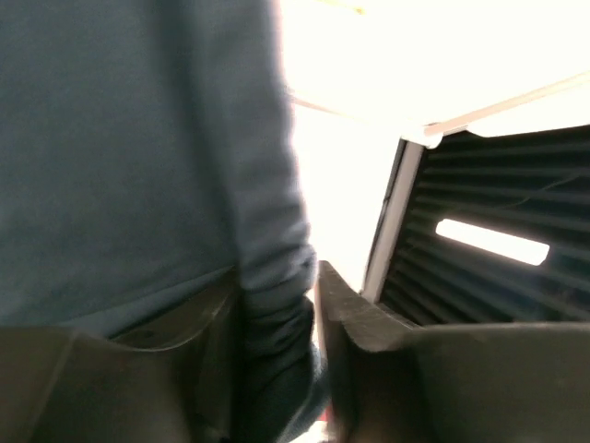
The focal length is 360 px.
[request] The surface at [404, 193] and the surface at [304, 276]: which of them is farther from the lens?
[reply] the surface at [404, 193]
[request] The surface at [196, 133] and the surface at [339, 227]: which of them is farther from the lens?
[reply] the surface at [339, 227]
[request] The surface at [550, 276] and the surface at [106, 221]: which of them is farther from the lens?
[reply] the surface at [550, 276]
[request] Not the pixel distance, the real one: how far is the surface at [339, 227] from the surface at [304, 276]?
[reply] 2034 mm
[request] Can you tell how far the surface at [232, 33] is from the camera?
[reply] 103 mm
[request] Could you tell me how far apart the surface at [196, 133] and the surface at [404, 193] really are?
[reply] 4227 mm
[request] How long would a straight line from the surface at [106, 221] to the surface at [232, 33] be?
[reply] 67 mm
